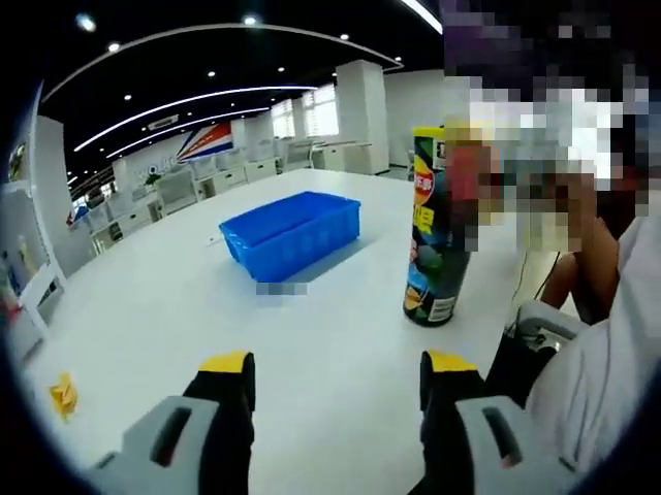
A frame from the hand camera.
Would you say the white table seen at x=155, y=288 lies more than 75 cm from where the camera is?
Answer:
no
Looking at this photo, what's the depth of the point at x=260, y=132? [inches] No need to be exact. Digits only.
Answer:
229
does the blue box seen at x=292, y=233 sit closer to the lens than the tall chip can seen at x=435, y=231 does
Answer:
no
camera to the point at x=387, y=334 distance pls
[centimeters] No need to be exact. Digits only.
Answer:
23
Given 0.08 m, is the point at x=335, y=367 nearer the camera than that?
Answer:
no
